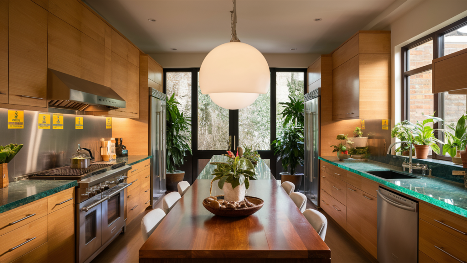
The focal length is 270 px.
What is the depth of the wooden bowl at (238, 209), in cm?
166.1
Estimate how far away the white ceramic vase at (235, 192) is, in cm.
180.0
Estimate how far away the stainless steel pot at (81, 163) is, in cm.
291.2
